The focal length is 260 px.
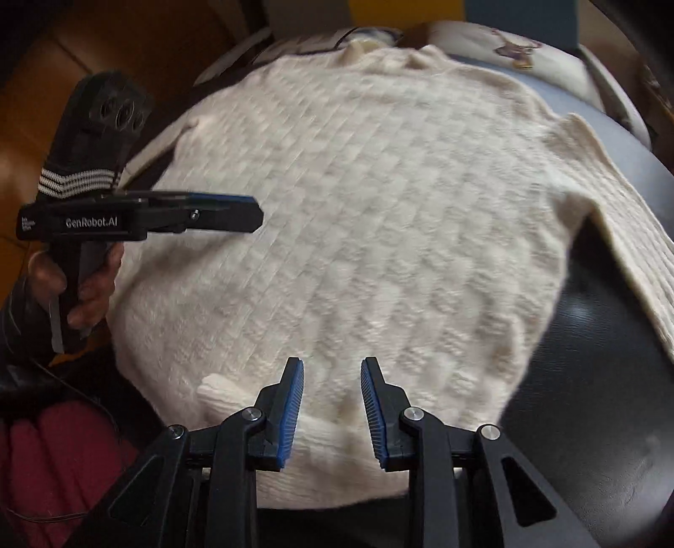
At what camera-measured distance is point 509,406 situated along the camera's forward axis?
0.377ft

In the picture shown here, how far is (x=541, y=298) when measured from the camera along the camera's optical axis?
119 millimetres

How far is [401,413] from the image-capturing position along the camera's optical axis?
74 mm

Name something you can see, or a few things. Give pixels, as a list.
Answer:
- dark worktop [590, 379]

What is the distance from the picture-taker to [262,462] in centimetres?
6.1

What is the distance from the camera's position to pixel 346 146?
0.19 m

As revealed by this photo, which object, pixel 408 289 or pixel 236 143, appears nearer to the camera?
pixel 408 289

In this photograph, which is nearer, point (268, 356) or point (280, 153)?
point (268, 356)

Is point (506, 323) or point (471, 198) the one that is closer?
point (506, 323)

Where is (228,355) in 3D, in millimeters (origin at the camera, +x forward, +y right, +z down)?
(161, -69, 41)

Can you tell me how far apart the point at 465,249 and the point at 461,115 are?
14.6cm

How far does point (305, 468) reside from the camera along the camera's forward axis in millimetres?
123

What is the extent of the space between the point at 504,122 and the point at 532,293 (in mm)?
166

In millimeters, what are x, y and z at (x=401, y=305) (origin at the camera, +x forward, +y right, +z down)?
(142, 39, 6)

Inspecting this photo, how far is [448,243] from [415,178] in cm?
5.6

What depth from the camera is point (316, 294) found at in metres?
0.16

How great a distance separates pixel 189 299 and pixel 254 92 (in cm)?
28.6

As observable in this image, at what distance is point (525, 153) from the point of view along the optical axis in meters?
0.15
